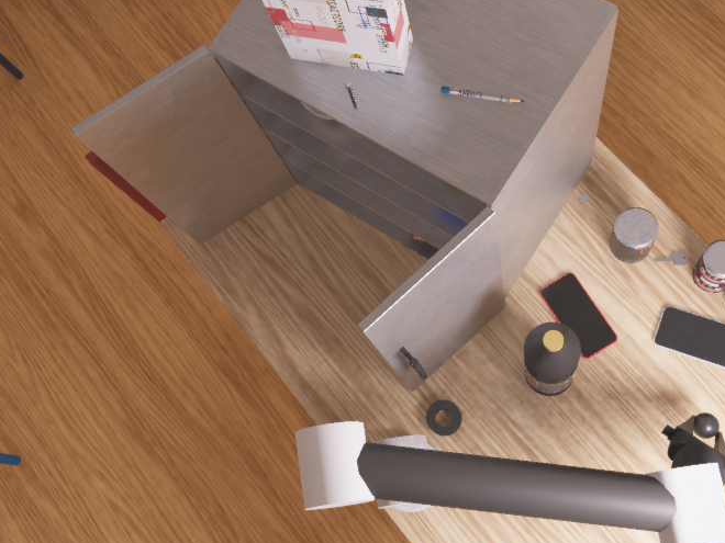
- Estimate the distance from the camera to the pencil located at 479,94. Use feet. Digits only.
= 4.3
- I wonder if the surface at 82,408 is further away from the camera than the phone located at 579,314. Write 1 for yes and 0 for no.
= 1
- Depth check: is the surface at 283,55 in front of the surface at 623,112 from the camera's point of view? Write 1 for yes and 0 for no.
= 1
- What's the z-distance of the ball located at 705,426 from the camera? Use feet. Digits only.
= 5.2
- Between the surface at 456,427 and the surface at 491,237, which is nearer the lens?
= surface at 491,237
